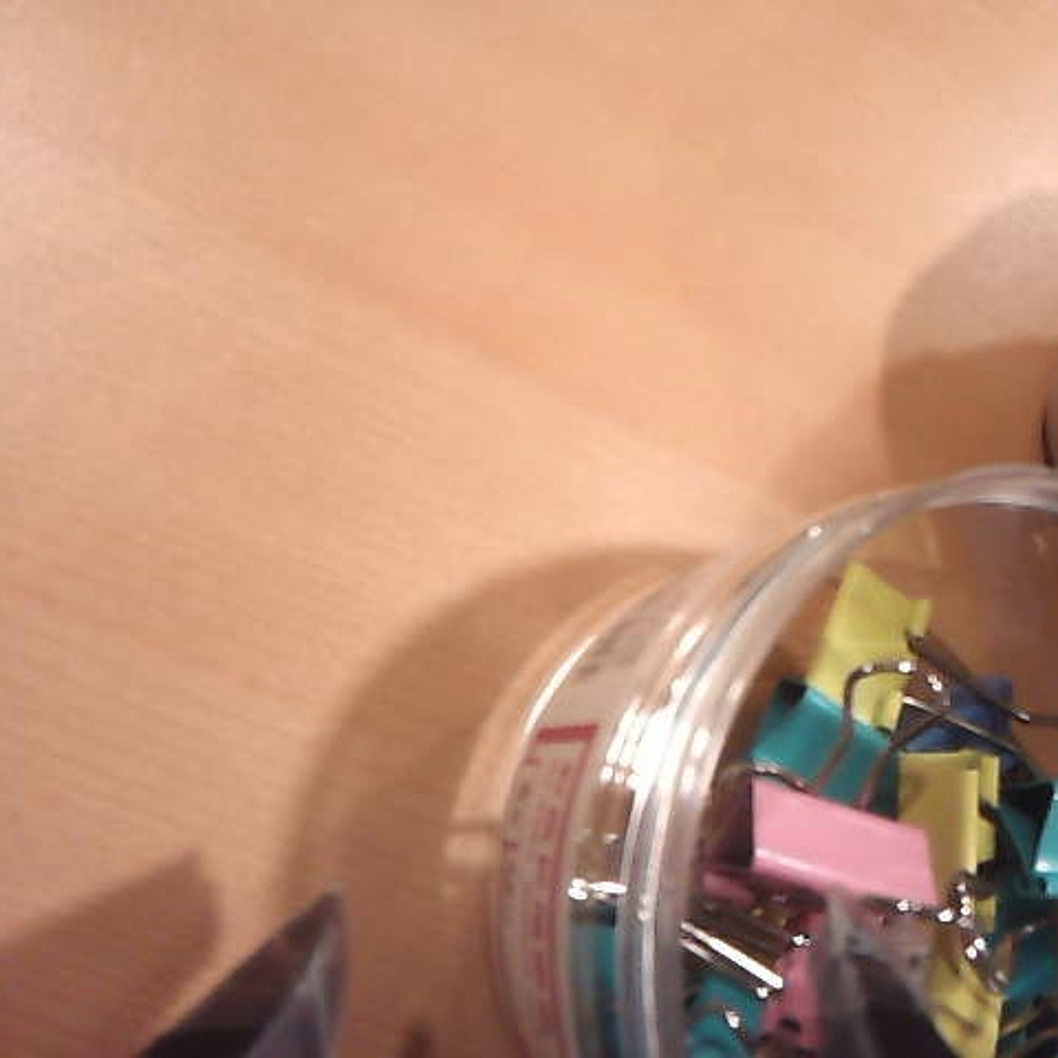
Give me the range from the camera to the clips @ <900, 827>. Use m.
0.126 m, roughly.
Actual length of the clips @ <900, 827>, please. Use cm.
Approximately 2.7 cm.
